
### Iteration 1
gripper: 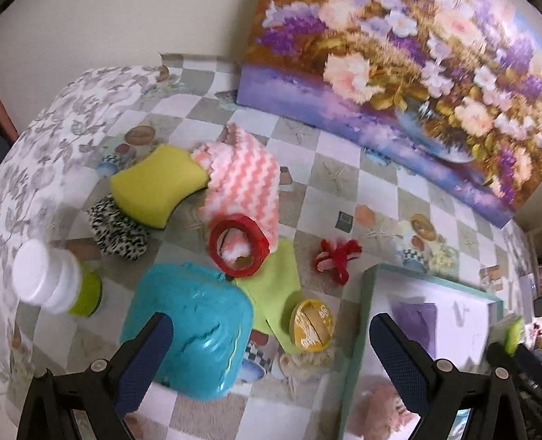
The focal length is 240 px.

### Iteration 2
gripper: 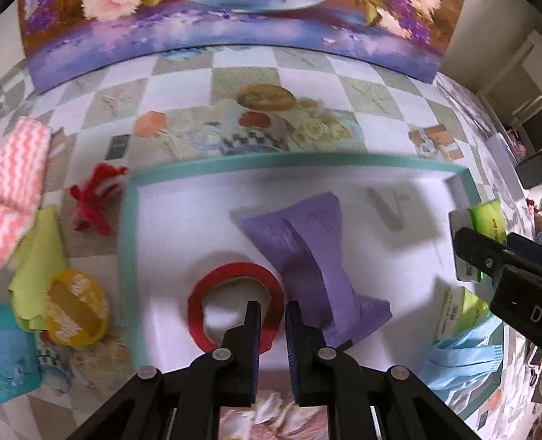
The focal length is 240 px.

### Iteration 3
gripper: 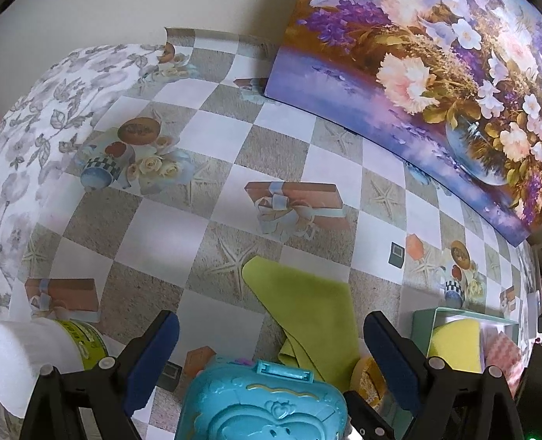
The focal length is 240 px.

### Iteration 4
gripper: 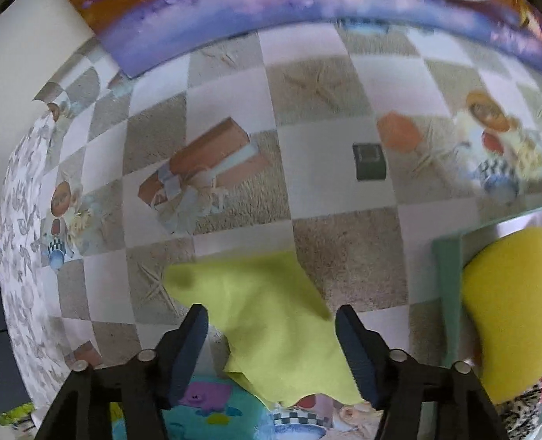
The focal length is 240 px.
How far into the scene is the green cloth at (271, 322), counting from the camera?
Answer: 5.0 inches.
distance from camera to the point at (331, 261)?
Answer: 5.4 inches.
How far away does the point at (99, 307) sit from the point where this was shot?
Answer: 6.6 inches.
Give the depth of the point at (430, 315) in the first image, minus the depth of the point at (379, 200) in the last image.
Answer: 3.0 inches.
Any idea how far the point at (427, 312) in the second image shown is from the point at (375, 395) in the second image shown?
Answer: 5.3 inches.
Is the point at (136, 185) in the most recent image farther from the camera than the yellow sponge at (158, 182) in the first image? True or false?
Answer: False.
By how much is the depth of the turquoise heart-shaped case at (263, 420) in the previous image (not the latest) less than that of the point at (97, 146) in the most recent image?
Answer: 4.5 inches.
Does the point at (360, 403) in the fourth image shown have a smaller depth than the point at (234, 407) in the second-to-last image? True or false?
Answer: False.
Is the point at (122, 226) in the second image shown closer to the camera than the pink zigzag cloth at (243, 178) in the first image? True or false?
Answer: True.
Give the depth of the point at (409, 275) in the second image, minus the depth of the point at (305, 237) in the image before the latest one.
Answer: -2.1 inches.
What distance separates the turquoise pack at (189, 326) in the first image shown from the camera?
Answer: 5.0 inches.
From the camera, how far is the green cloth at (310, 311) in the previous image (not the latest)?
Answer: 7.0 inches.
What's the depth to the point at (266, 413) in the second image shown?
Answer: 3.7 inches.
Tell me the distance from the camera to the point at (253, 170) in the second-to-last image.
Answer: 9.0 inches.
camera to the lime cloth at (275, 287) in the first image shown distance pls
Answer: 8.7 inches.
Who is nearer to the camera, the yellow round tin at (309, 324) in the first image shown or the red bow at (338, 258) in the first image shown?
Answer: The yellow round tin.
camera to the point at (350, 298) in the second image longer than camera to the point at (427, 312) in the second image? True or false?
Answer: False.
